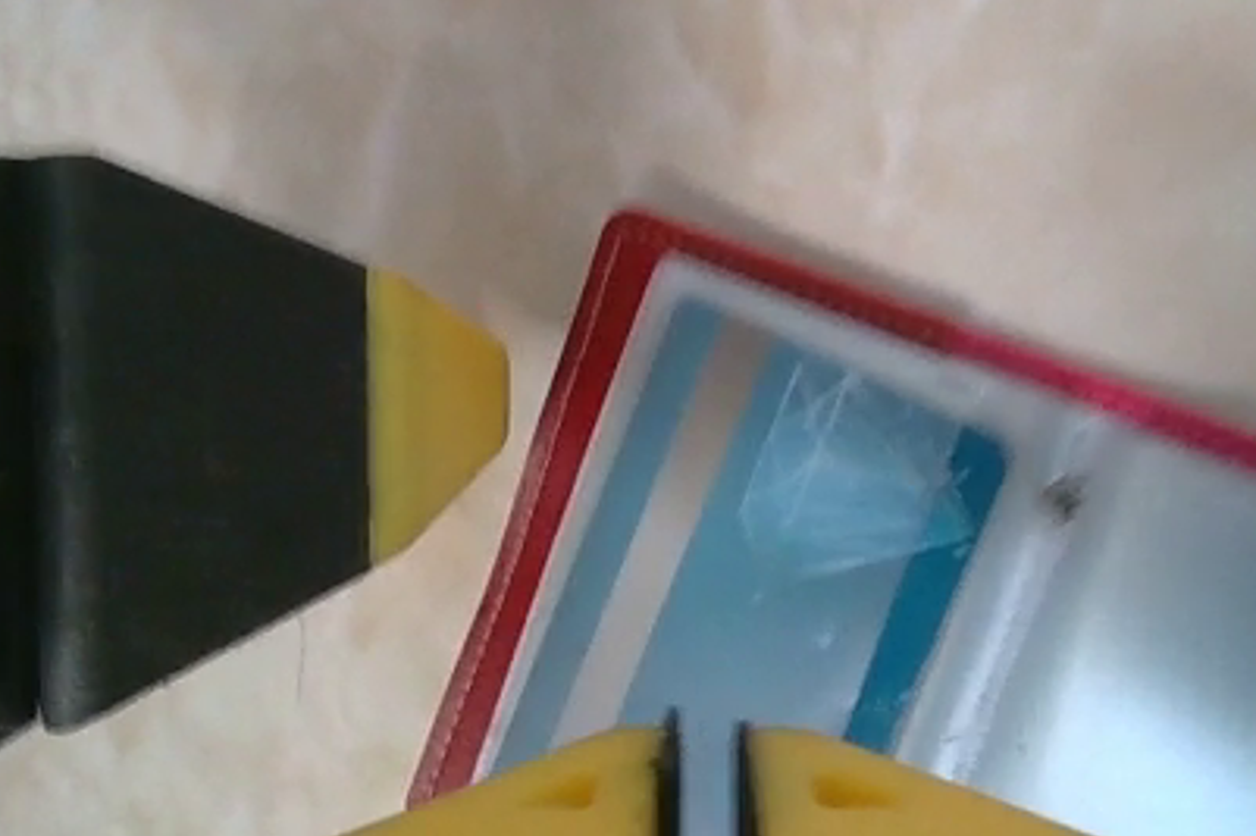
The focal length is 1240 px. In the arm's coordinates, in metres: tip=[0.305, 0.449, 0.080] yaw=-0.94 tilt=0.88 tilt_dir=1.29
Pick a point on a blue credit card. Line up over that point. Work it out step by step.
Blue credit card: at (787, 511)
Going straight down, the gripper lands at: (1045, 712)
Gap right in the image: about -0.036 m
Gap up in the image: about 0.025 m
Image right, in the arm's axes = (cos(yaw), sin(yaw)) = (cos(-0.94), sin(-0.94)) = (0.590, -0.808)
Image up, in the arm's axes = (-sin(yaw), cos(yaw)) = (0.808, 0.590)
Move = gap right * image right + gap up * image up = -0.036 * (0.590, -0.808) + 0.025 * (0.808, 0.590) = (-0.001, 0.044) m
Target = tip + move = (0.305, 0.449) + (-0.001, 0.044) = (0.304, 0.493) m
Distance to move = sqrt((-0.001)^2 + 0.044^2) = 0.044 m
Already lined up (within 0.02 m)? 0.044 >= 0.02, so no
